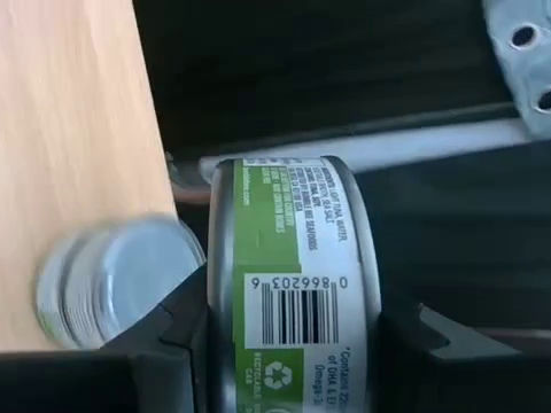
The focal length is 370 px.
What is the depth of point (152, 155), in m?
0.307
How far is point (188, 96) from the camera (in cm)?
134.1
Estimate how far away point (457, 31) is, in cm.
84.2
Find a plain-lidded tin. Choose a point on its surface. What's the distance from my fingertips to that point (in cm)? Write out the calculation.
Where the fingertips would meet: at (275, 273), depth ≈ 10.9 cm
Plain-lidded tin: at (264, 188), depth ≈ 8.6 cm
Ahead = object depth - fingertip depth = 8.6 - 10.9 = -2.3 cm
Right of the fingertips ≈ -0.5 cm
Down from the fingertips ≈ -2.3 cm
Distance = √(ahead² + right² + down²) = √((-2.3)² + (-0.5)² + (-2.3)²) = 3.3 cm
